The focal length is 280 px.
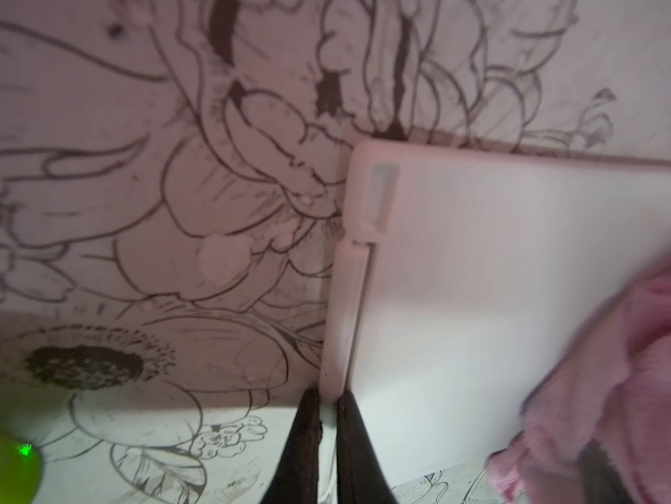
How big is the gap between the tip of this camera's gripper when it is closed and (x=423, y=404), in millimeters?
41

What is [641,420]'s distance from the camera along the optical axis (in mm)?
98

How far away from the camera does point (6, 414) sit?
0.221ft

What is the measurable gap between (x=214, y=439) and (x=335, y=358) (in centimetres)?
5.1

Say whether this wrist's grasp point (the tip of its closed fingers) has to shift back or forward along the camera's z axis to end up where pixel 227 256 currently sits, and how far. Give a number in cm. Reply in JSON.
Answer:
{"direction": "back", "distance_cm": 3.3}

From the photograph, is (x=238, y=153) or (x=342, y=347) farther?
(x=342, y=347)

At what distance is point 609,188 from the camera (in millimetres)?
82

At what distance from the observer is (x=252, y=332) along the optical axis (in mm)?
76

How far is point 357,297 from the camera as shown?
77mm

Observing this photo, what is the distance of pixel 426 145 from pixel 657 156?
7.5 cm

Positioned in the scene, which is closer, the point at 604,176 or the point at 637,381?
the point at 604,176

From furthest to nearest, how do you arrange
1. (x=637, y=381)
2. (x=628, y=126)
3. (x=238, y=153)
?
(x=637, y=381), (x=628, y=126), (x=238, y=153)

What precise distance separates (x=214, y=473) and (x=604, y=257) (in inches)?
5.98

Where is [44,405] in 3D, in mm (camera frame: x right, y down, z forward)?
(-73, 36, 69)

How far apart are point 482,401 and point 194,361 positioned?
0.115m

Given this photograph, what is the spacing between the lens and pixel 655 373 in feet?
0.315

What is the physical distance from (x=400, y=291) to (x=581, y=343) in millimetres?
90

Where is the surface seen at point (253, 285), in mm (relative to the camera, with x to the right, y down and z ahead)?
(-20, 8, 69)

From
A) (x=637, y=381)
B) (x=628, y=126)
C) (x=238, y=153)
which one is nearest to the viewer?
(x=238, y=153)

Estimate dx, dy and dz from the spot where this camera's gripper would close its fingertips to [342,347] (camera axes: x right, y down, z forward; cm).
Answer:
(0.4, -2.2, -1.3)

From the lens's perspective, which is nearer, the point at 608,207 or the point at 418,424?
the point at 608,207

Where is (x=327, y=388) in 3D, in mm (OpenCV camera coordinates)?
(-3, 40, 89)

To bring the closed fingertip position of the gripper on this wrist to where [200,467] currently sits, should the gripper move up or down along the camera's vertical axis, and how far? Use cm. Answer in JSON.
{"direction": "down", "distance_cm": 2.3}

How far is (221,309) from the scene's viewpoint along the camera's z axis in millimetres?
69

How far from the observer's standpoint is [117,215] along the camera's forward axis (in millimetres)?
53

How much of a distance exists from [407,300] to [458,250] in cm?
1.9

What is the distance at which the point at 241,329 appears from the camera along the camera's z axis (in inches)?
2.93
